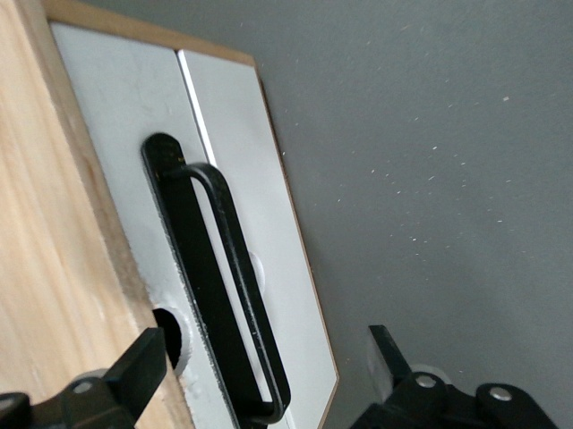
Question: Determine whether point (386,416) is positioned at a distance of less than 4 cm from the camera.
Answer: no

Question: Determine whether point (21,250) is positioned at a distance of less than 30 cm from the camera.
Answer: yes

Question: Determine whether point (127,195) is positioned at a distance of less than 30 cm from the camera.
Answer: yes

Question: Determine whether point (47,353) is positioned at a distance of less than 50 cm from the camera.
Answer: yes

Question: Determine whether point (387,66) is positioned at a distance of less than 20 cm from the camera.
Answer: no

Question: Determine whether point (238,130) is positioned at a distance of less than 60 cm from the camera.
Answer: yes

